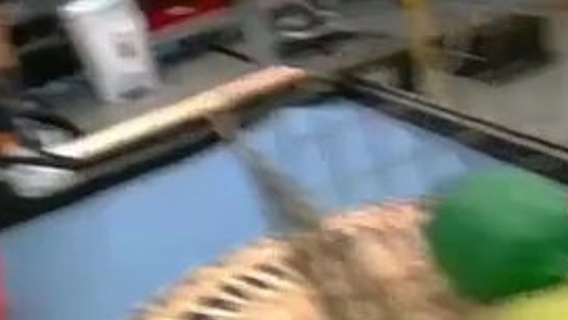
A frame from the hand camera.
Input: Estimate depth: point (x=512, y=180). (in inches) Just the number.
Output: 13.7
Input: Point (x=116, y=172) or point (x=281, y=245), farther from camera?
Output: point (x=116, y=172)
Input: When you look at this picture and think about how far things are from the camera, which would you say is nearer, point (x=309, y=13) or point (x=156, y=122)?
Output: point (x=156, y=122)
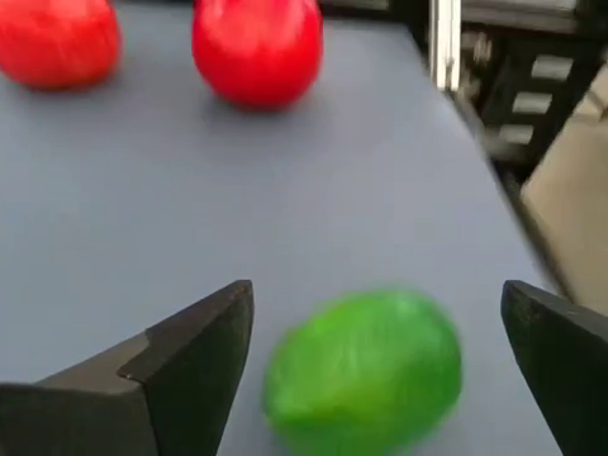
Input: Estimate depth: point (x=226, y=94). (in inches) Just the number.
Output: 10.1
Input: Point (x=281, y=317) or point (x=357, y=233), farther from camera?
Output: point (x=357, y=233)
Input: When you look at this picture and think about how far things are from the camera, which would you say is nearer, point (x=465, y=113) or point (x=537, y=37)?
Output: point (x=465, y=113)
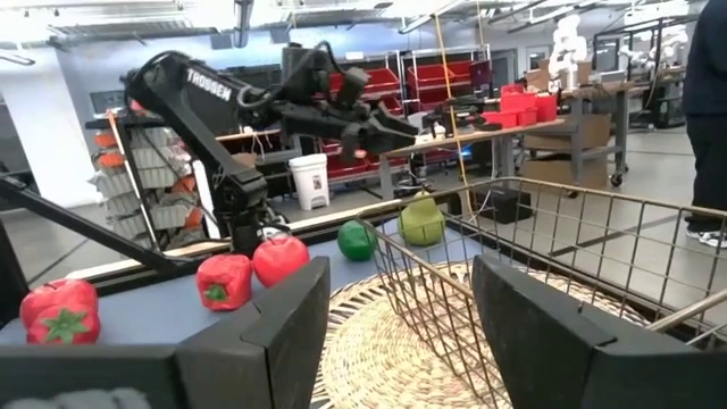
Input: Estimate depth: point (x=143, y=148). (in inches) Just the number.
Output: 90.8
Input: Point (x=661, y=226) or point (x=245, y=195), farther from camera?
Output: point (x=661, y=226)
Input: When you look at this picture and think about how far things are from the camera, which would you say is nearer, point (x=157, y=259) or point (x=537, y=82)?
Output: point (x=157, y=259)
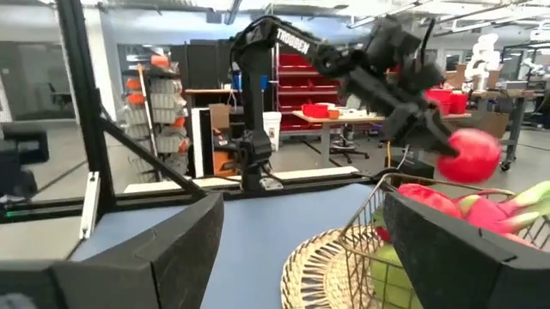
Input: Estimate depth: point (x=71, y=17). (in inches) Just the number.
Output: 21.1
Input: When you look at this picture and think about how far things are from the camera, which would you say is nearer, point (x=46, y=112) or point (x=339, y=153)?
Output: point (x=339, y=153)
